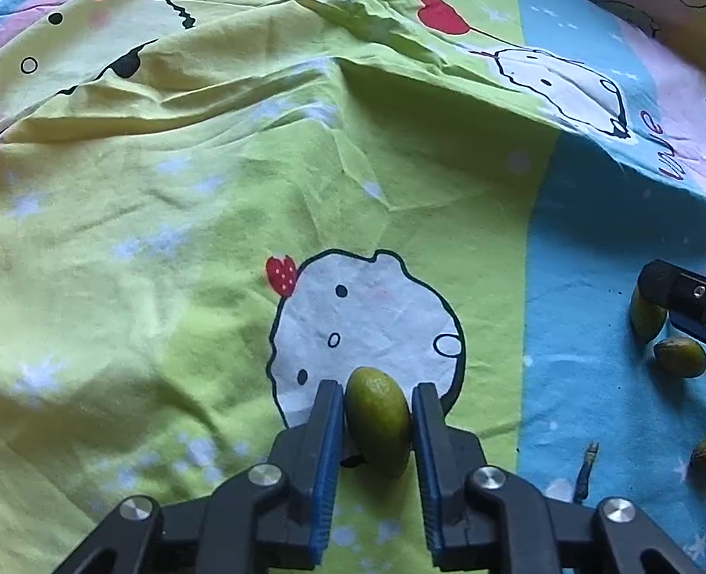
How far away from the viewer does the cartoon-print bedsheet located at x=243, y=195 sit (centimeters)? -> 12
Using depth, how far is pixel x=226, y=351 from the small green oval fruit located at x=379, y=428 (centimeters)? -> 5
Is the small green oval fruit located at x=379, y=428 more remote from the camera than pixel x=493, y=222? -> Nope.
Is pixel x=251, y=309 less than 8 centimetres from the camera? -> Nope.
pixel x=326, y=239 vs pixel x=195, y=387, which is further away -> pixel x=326, y=239
